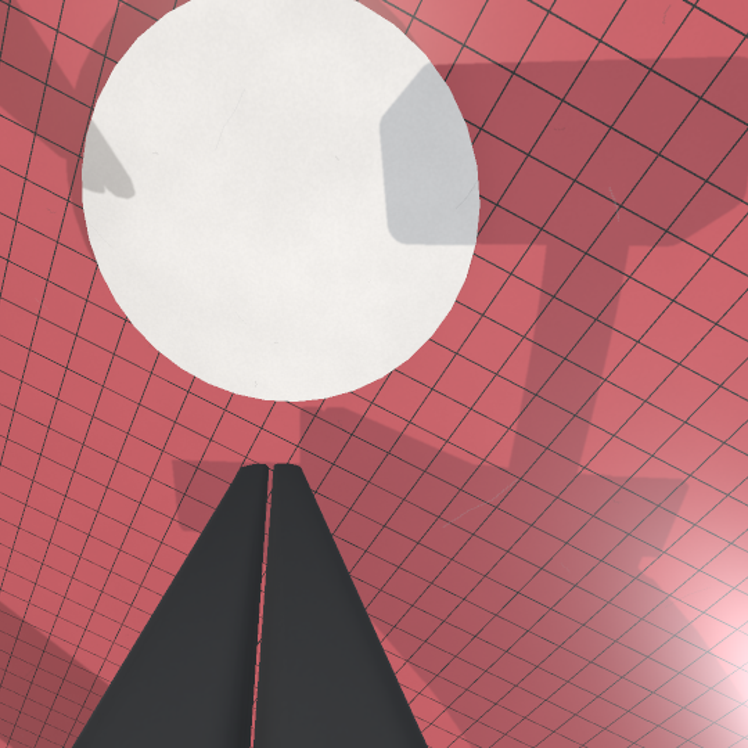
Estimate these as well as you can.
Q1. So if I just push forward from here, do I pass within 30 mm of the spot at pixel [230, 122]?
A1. nope

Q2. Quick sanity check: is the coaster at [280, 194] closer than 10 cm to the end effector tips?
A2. yep

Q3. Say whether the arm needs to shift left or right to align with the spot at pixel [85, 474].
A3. left

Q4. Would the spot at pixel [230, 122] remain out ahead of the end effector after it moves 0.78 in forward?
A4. yep

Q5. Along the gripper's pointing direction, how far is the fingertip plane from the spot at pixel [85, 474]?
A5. 1.7 in

